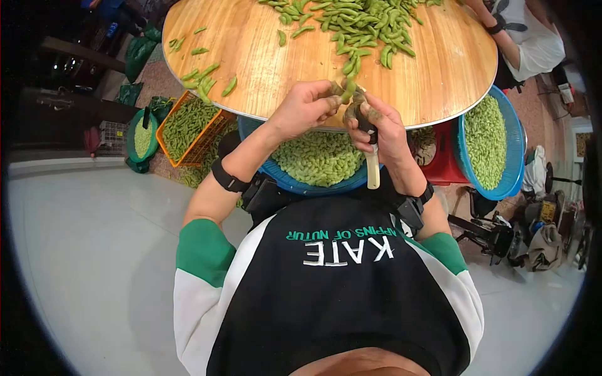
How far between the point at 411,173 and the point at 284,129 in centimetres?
21.0

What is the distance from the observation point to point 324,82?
251mm

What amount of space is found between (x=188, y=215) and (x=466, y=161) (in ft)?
2.33

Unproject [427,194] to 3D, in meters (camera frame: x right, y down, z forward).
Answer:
(0.215, 0.022, 0.286)

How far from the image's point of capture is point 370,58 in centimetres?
31.0

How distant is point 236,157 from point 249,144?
0.03m

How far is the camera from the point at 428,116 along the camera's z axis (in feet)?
1.00

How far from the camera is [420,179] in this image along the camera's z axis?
0.28 m

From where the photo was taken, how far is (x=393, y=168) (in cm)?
28.9

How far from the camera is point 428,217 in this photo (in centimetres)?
31.3

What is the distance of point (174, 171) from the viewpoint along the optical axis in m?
1.16

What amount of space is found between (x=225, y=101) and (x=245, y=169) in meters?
0.17

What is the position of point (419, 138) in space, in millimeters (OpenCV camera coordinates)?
(699, -259, 999)

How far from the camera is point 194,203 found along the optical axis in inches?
11.06

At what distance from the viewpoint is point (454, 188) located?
39.12 inches

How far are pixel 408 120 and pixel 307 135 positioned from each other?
299 millimetres

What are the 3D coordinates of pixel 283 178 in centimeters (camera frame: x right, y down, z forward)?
(-5.3, -0.9, 49.6)
